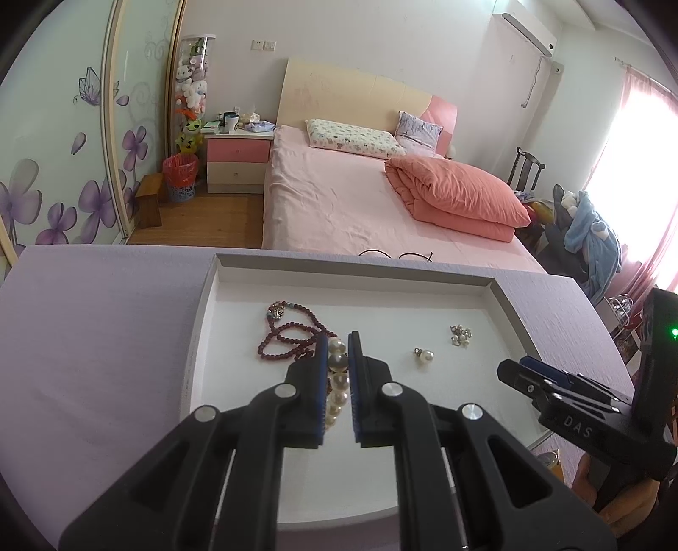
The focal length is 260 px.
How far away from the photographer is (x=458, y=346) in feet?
0.797

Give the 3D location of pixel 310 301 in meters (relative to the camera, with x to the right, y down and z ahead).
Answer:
(-0.025, 0.023, 0.240)

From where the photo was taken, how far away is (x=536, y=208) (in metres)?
1.711

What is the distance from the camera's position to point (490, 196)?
104.3cm

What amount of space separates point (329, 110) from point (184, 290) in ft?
6.284

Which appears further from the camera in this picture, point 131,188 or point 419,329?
point 131,188

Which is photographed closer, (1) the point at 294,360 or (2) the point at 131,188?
(1) the point at 294,360

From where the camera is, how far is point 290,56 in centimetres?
134.5

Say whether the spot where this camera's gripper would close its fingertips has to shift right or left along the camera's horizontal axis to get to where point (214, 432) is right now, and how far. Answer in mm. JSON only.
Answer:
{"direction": "left", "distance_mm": 32}

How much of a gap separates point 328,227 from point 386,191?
0.519m

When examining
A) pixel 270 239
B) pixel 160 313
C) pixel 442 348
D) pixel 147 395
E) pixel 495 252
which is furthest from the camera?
pixel 495 252

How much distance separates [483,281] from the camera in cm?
29.5

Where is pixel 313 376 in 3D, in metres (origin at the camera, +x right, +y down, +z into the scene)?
(-0.008, 0.032, 0.081)

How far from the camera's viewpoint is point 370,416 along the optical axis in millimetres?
65

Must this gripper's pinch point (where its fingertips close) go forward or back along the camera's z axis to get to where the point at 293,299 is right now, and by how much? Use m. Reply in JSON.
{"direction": "forward", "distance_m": 0.105}

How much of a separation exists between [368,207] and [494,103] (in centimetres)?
214.8

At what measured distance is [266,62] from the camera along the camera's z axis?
1342 mm

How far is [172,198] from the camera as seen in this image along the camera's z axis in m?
1.452

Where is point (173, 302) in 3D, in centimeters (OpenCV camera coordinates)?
(-14.9, 2.3, 20.2)

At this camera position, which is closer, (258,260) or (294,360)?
(294,360)

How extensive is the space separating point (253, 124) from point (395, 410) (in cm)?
189.5

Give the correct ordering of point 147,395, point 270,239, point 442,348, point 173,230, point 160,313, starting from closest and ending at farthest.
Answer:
point 147,395
point 160,313
point 442,348
point 270,239
point 173,230

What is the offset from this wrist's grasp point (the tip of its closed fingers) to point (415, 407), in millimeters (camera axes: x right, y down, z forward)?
(22, 1, -68)

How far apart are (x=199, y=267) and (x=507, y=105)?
3.022 metres

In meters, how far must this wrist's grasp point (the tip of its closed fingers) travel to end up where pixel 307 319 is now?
0.098

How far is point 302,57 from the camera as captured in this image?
1371 millimetres

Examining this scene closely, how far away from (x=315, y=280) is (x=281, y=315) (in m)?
0.049
